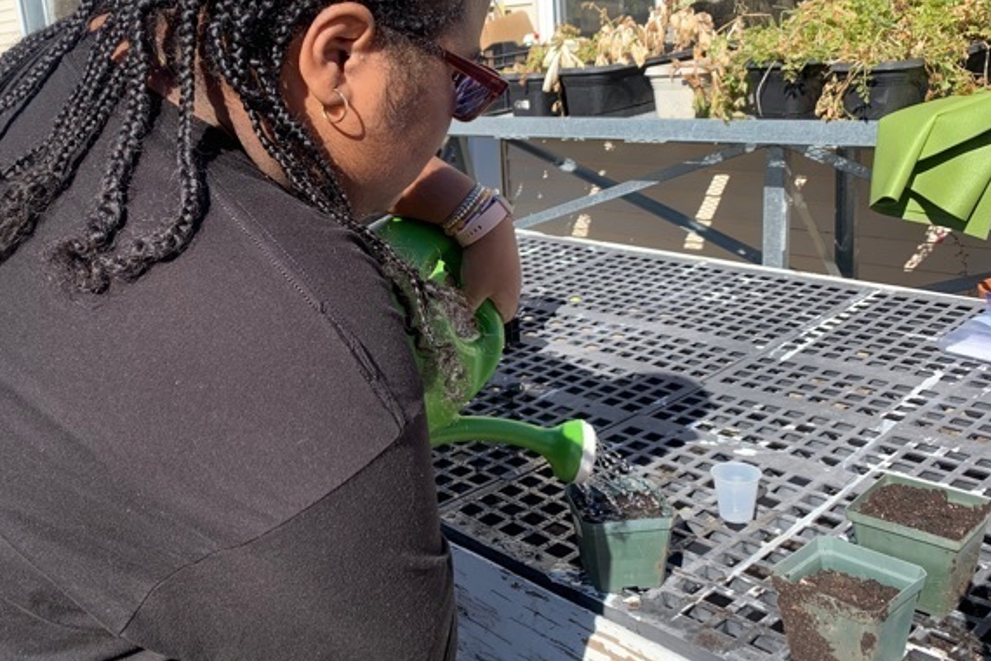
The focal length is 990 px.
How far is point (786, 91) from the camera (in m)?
3.539
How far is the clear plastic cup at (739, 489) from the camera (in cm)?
152.5
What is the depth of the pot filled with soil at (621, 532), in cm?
137.7
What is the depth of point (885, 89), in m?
3.238
